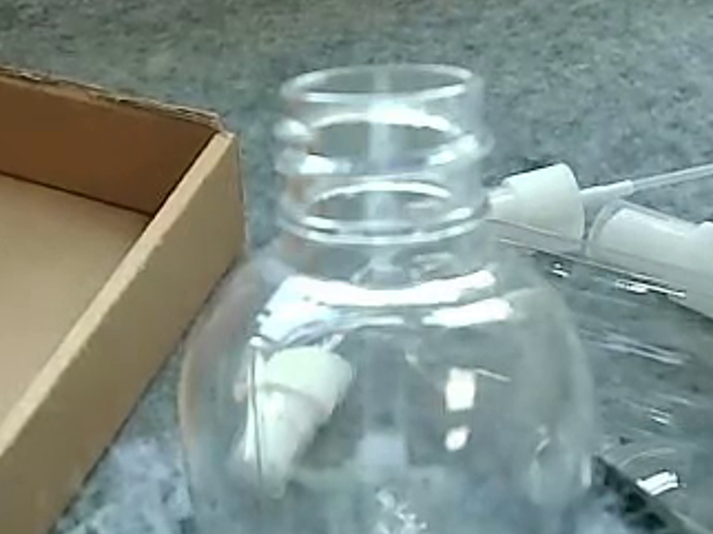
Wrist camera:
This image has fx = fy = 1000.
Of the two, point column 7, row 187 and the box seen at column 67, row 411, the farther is point column 7, row 187.
